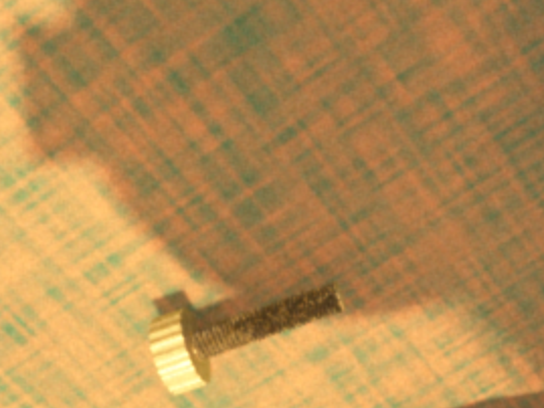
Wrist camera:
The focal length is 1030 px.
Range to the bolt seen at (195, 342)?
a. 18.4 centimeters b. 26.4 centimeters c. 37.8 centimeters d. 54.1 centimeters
a. 18.4 centimeters
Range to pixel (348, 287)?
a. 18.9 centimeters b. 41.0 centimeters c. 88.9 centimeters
a. 18.9 centimeters
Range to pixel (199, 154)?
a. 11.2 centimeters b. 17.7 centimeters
b. 17.7 centimeters
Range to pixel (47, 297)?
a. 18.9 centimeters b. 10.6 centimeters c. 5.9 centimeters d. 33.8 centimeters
a. 18.9 centimeters
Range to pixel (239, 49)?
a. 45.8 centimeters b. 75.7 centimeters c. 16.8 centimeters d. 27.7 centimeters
c. 16.8 centimeters
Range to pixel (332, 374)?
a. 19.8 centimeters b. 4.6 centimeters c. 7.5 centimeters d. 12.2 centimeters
a. 19.8 centimeters
